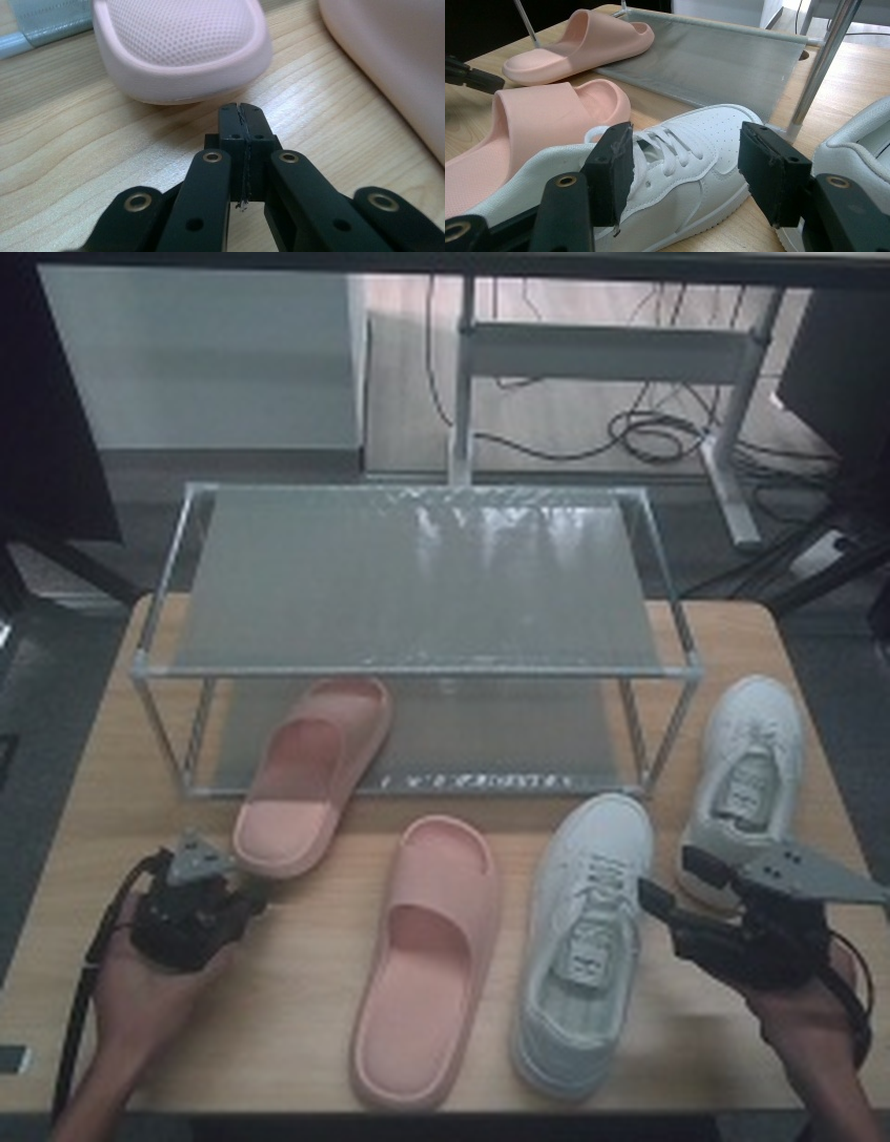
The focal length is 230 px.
I'd like the distance from the camera to the rack leg at (x=820, y=63). Use centimetres. Answer in a sentence.
Seen from the camera, the rack leg at (x=820, y=63) lies at a depth of 19.0 centimetres.
Estimate depth: pixel (x=883, y=206). Use centimetres. Answer in a sentence.
The distance from the camera to pixel (x=883, y=206) comes out to 10.6 centimetres.
Distance of pixel (x=541, y=104) from the lens, in centimetres? Answer in a sentence.
Pixel (x=541, y=104) is at a depth of 22.4 centimetres.
Between pixel (x=567, y=188) and pixel (x=508, y=33), what's closest to the camera? Answer in a sentence.
Depth-wise, of pixel (x=567, y=188) and pixel (x=508, y=33), the nearer is pixel (x=567, y=188).
Pixel (x=831, y=163) from pixel (x=674, y=140), distance, in centimetres? Answer in a sentence.
Measured point to point, pixel (x=831, y=163) and pixel (x=674, y=140) are 9.8 centimetres apart.
Is pixel (x=831, y=163) farther from the camera than pixel (x=731, y=187)?
no
What's the camera's distance to pixel (x=674, y=140), in centimetres? Answer in a sentence.
The scene depth at pixel (x=674, y=140) is 17.0 centimetres.
